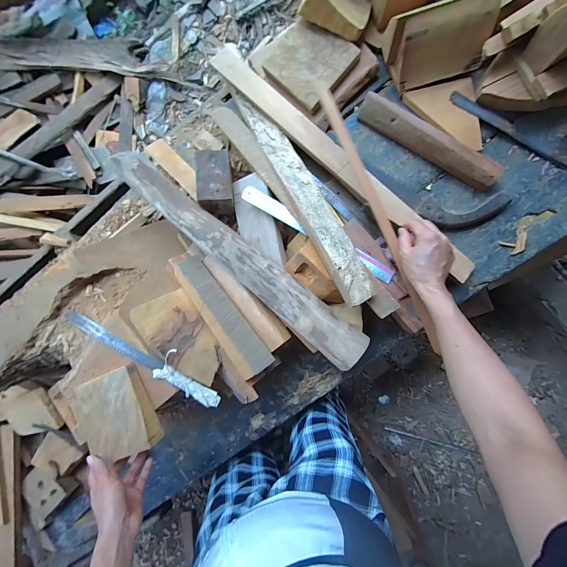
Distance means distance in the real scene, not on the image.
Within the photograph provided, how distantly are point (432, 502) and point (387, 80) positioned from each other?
1.570 m

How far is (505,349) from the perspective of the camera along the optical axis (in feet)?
3.715

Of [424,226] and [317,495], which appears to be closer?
[317,495]

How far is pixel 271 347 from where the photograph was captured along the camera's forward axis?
50.8 cm

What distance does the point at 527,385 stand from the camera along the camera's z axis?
1.113 metres

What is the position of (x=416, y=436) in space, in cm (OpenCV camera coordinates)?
(57.2, 65.6, 120.6)

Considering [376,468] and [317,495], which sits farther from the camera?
[376,468]

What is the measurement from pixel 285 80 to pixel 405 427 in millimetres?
1319

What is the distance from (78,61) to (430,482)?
7.724ft

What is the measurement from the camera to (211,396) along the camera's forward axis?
47.3 cm

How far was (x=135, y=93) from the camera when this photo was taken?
1.191 m

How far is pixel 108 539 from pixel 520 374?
1.403m

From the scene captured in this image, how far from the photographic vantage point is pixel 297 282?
0.526m

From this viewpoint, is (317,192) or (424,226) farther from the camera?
(317,192)

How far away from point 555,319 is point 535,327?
74 millimetres

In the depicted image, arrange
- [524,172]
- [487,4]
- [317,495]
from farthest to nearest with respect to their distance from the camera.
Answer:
[524,172], [487,4], [317,495]

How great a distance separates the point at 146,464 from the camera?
1.621 feet

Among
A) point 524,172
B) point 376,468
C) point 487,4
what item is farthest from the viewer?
point 376,468

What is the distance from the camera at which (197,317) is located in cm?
52.3

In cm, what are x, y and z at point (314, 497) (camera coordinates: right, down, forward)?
(4.5, 30.4, 39.9)

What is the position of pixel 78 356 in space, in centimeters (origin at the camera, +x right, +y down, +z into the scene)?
(-37.2, 13.3, 51.0)

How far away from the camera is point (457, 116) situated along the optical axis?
54.7 centimetres

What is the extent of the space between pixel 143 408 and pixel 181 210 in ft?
1.154
